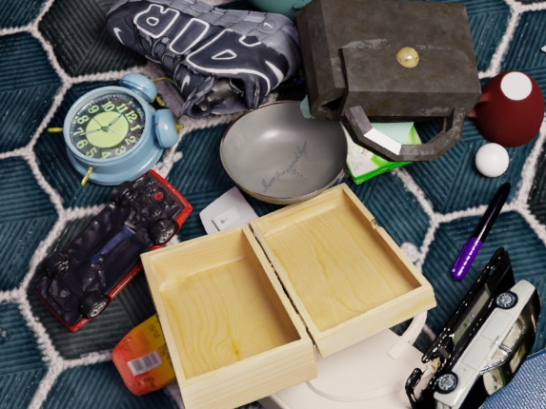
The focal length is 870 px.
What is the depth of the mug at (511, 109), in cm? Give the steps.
Edges: (507, 71), (507, 147)
Actual span parallel to the image plane ≈ 9.2 cm
Apparent span = 147 − 71 = 76 px
Distance from the camera = focal length × actual span ÷ apparent span = 870 × 9.2 ÷ 76 = 105.3 cm
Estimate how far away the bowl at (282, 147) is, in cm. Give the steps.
Edges: (219, 153), (346, 153)
Actual span parallel to the image plane ≈ 14.9 cm
Apparent span = 346 − 219 = 127 px
Distance from the camera = focal length × actual span ÷ apparent span = 870 × 14.9 ÷ 127 = 102.1 cm
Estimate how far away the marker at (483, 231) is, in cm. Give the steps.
Edges: (507, 182), (453, 280)
Actual span parallel to the image plane ≈ 13.1 cm
Apparent span = √((507 − 453)² + (280 − 182)²) = 112 px
Distance from the camera = focal length × actual span ÷ apparent span = 870 × 13.1 ÷ 112 = 101.8 cm
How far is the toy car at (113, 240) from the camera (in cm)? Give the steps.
Edges: (173, 185), (48, 310)
Actual span parallel to the image plane ≈ 20.1 cm
Apparent span = √((173 − 48)² + (310 − 185)²) = 177 px
Distance from the camera = focal length × actual span ÷ apparent span = 870 × 20.1 ÷ 177 = 98.8 cm
